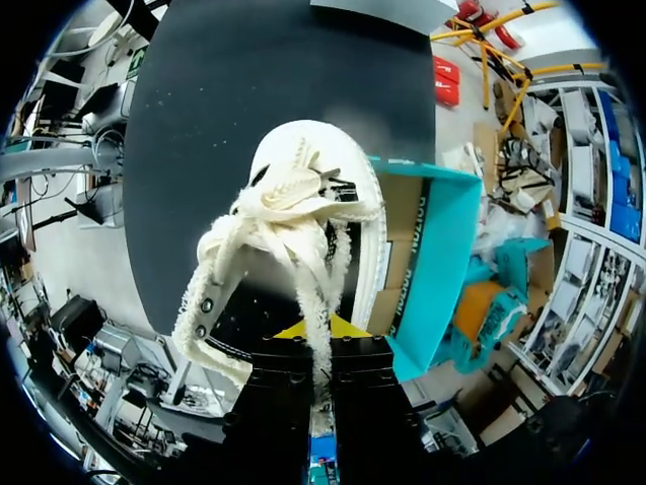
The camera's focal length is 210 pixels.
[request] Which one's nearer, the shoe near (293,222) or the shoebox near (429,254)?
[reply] The shoe
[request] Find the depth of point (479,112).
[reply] 107.7 centimetres
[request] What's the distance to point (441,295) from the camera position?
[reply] 34.0 centimetres
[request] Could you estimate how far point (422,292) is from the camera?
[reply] 39.2 centimetres
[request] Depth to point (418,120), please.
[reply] 35.8 centimetres
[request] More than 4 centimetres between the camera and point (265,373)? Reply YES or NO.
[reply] YES
